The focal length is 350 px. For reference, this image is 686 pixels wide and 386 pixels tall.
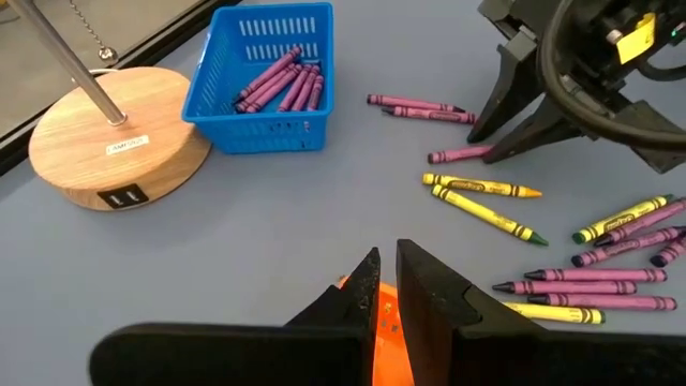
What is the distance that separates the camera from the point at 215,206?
11.05 inches

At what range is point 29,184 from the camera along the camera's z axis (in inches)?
11.75

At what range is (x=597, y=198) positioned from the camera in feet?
0.89

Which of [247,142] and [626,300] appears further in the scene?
[247,142]

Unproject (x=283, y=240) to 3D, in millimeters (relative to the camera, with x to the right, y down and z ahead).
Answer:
(-47, 33, 262)

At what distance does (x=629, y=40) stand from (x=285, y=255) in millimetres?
255

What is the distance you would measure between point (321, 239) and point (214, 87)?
167mm

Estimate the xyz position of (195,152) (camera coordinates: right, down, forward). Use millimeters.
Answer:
(-126, -37, 289)

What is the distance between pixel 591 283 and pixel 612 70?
139 millimetres

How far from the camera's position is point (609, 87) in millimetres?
231

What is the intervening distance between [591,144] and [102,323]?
40.7 cm

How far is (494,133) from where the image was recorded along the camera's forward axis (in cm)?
30.9

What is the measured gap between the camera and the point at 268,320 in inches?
9.12

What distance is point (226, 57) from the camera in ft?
1.10

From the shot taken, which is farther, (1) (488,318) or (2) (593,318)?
(2) (593,318)

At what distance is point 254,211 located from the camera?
0.909ft

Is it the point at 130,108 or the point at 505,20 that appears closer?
the point at 505,20

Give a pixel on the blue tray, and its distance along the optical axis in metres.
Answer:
(266, 74), 0.340 metres
